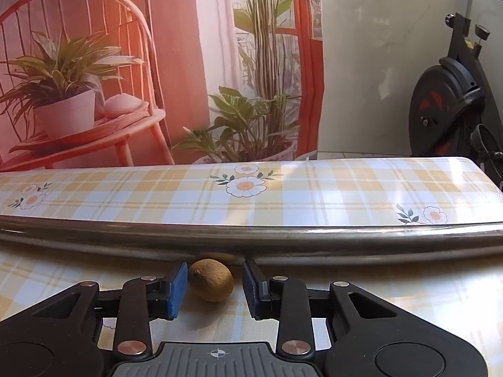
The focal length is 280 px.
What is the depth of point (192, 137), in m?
0.688
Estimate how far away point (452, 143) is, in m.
0.657
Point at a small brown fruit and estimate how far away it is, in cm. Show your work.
Pixel: (211, 281)
Opposite edges: (211, 259), (211, 302)
Apparent size = 302 - 259 = 43 px
True size ≈ 2.6 cm
Depth = focal length × true size / apparent size = 280 × 2.6 / 43 = 16.9 cm
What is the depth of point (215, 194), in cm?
26.5
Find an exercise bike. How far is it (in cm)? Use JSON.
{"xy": [438, 127], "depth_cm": 71.9}
